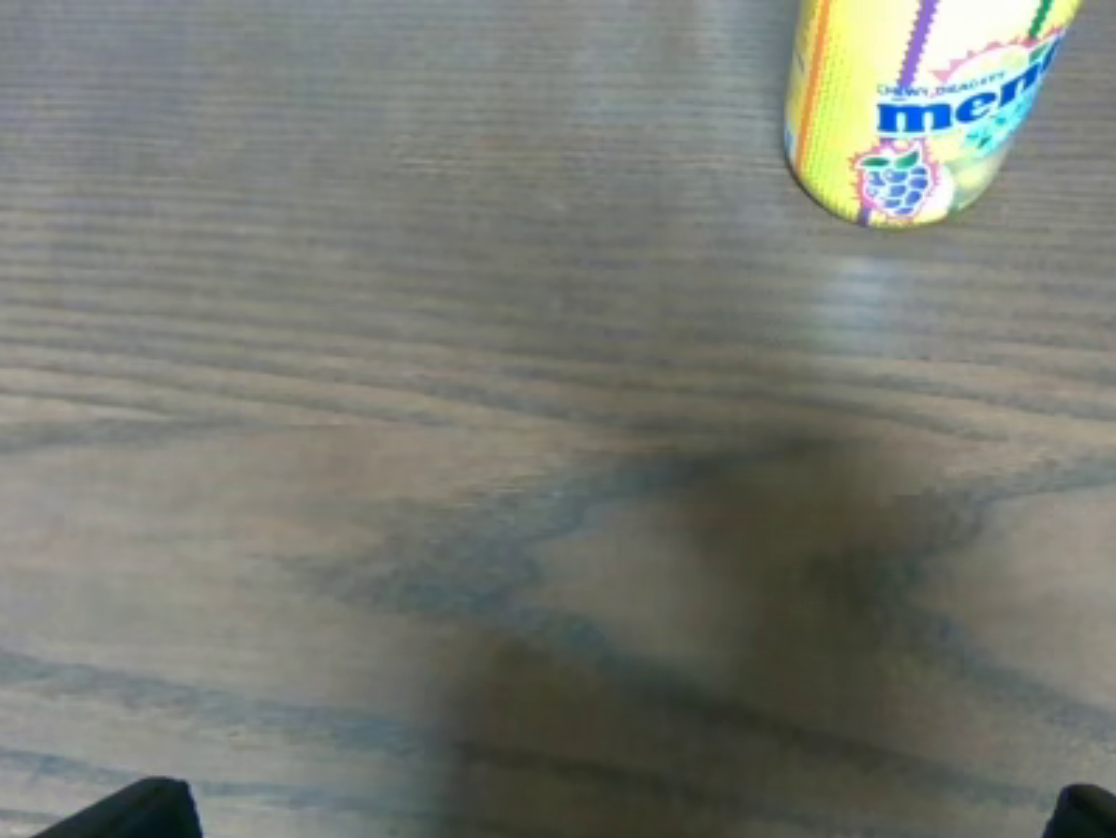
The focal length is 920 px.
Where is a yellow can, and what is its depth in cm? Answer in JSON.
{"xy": [920, 71], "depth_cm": 18.6}
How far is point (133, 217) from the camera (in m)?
0.25
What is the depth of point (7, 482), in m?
0.22
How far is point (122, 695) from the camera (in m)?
0.20
